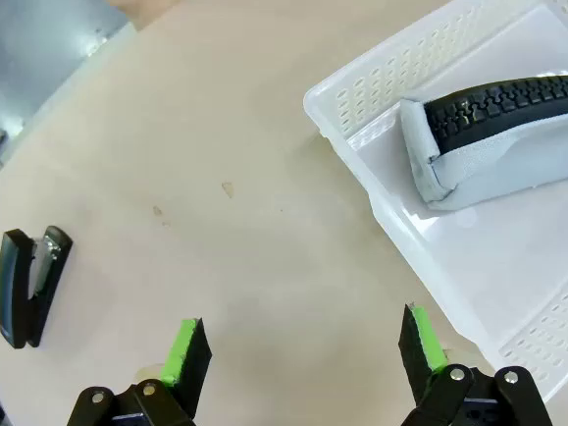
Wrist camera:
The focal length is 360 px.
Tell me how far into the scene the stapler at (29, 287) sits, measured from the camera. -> 249 mm
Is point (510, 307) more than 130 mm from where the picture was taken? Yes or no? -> Yes
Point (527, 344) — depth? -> 189 mm
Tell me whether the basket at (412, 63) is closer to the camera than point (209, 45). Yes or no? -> Yes
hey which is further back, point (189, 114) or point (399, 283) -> Point (189, 114)
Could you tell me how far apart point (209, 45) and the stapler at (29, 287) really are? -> 265 mm
